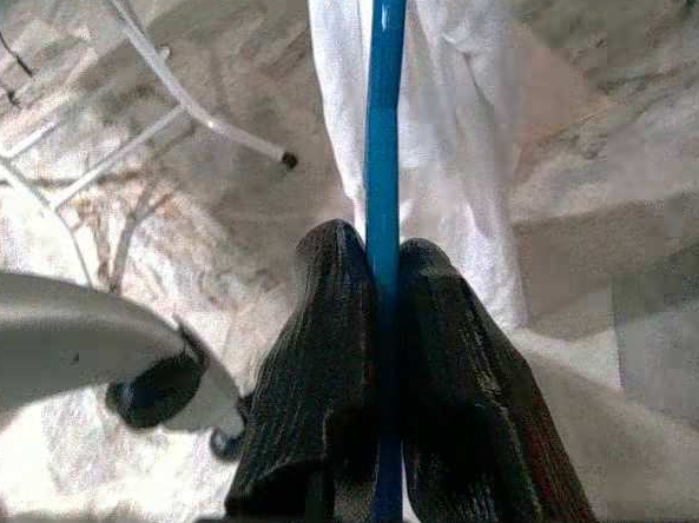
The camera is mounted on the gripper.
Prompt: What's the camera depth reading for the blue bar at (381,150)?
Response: 8.5 centimeters

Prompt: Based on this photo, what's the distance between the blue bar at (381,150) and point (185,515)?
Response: 83.7 centimeters

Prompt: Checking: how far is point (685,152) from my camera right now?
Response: 83.7 centimeters

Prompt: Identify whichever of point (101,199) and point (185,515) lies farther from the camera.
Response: point (101,199)

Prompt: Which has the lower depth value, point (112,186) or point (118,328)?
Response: point (118,328)

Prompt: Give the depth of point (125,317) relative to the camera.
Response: 38.0 centimeters

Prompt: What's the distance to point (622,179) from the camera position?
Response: 83.6 centimeters

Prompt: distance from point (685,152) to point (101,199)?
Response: 117.4 centimeters

